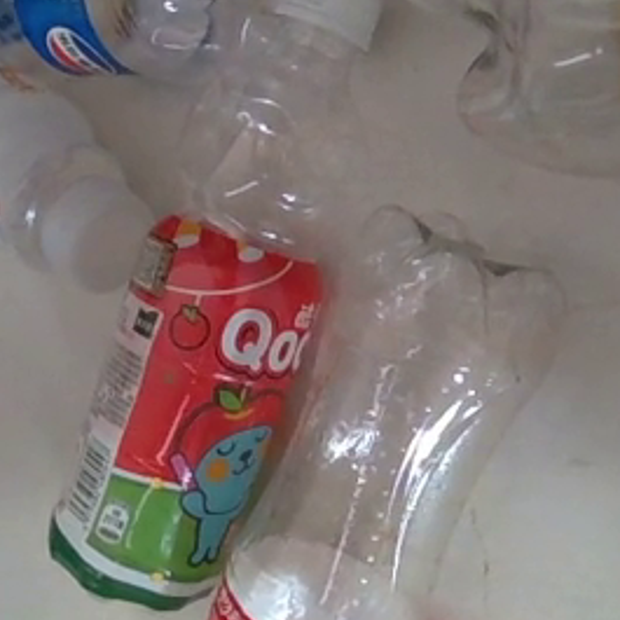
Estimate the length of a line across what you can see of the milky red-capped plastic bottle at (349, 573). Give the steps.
Actual span ≈ 5.5 cm
Edge pixels: (244, 533), (426, 603)
Span in pixels = sqrt((426 - 244)^2 + (603 - 533)^2) = 195 px
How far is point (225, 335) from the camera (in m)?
0.274
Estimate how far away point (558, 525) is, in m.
0.264
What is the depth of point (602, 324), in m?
0.252
